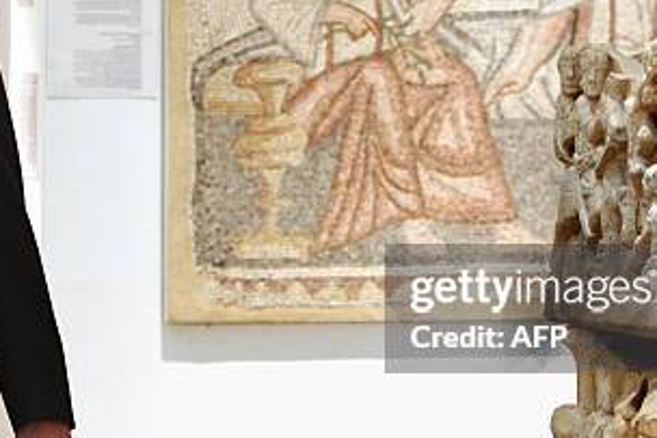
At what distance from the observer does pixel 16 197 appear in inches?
164

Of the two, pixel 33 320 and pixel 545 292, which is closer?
pixel 33 320

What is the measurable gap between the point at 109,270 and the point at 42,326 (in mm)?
3091

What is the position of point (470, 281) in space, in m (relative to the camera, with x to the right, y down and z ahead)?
(0.41, 0.18, 7.43)

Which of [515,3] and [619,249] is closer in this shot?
[619,249]

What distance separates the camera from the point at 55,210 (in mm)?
7184

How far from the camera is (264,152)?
732cm

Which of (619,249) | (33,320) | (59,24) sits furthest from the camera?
(59,24)

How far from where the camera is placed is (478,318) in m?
7.50

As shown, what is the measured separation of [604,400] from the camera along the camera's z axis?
6068 millimetres

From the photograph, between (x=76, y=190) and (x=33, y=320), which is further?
(x=76, y=190)

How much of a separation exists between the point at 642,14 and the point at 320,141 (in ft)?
3.42

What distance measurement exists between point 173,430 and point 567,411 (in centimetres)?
149

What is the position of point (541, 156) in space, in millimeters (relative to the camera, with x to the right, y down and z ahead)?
(624, -184, 7465)

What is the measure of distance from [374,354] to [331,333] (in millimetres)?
145

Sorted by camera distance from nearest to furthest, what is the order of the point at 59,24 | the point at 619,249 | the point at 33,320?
the point at 33,320
the point at 619,249
the point at 59,24

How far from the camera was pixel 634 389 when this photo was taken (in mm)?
5905

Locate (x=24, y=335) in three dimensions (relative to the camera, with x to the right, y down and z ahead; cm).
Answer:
(-49, 19, 413)

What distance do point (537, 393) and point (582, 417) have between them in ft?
4.52

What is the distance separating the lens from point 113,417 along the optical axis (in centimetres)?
726

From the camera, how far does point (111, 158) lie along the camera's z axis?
7231mm

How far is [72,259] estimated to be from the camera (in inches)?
284

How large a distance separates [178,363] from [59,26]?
1.02m
